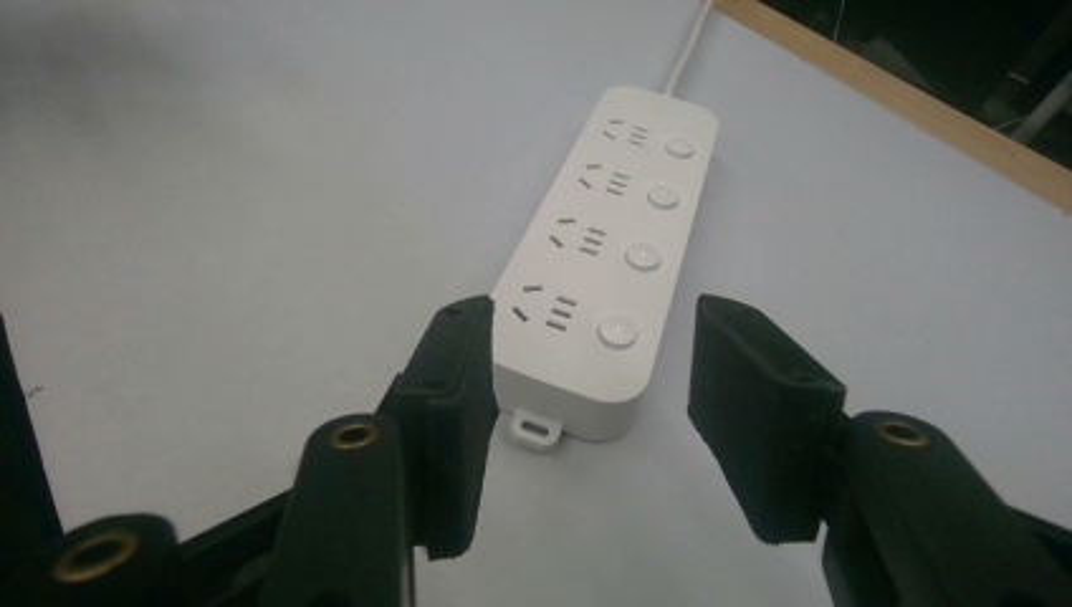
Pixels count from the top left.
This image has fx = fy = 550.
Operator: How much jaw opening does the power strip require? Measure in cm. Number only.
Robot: 6.6
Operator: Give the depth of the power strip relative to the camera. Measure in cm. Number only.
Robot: 21.6
